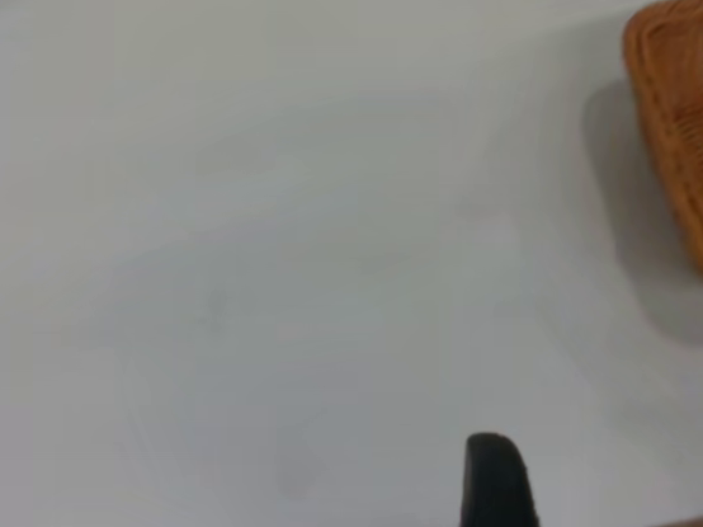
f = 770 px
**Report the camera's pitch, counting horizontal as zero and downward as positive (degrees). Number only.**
67

